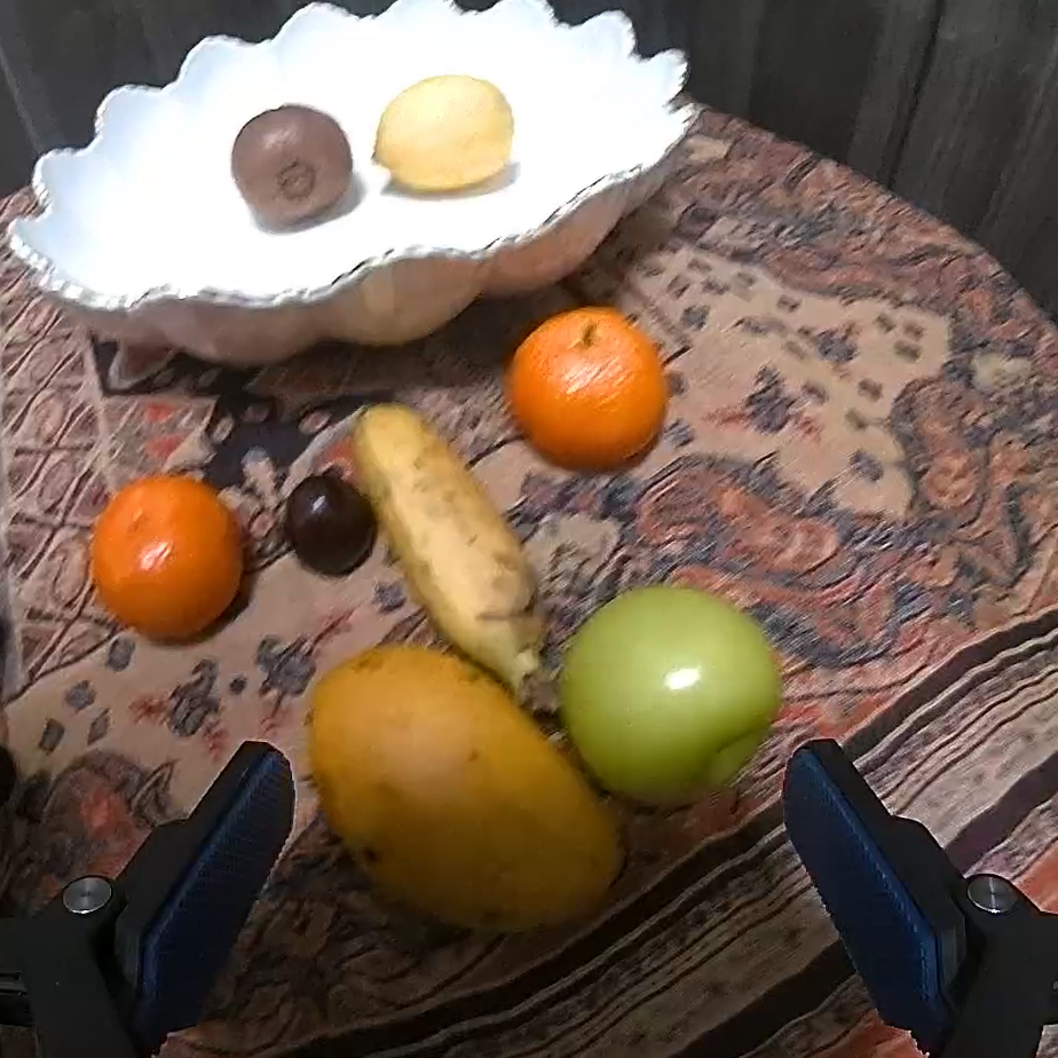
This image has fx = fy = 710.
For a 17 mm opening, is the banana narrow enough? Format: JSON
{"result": false}

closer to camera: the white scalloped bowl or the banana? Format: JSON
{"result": "banana"}

